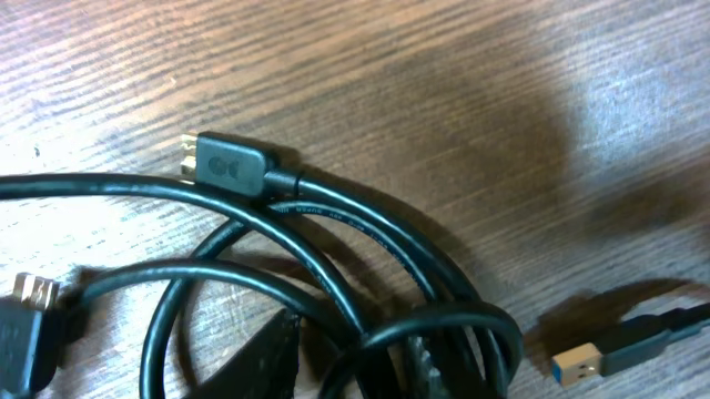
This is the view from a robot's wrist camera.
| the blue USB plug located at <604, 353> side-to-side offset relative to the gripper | Right 7.1 centimetres. |
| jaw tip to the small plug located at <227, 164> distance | 5.5 centimetres. |
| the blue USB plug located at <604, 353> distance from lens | 10.0 centimetres. |
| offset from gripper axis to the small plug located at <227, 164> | Left 3.4 centimetres; up 3.7 centimetres. |
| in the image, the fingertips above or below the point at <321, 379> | Above. |
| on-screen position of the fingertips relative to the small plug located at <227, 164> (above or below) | Below. |
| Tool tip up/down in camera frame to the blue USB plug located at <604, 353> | Down. |
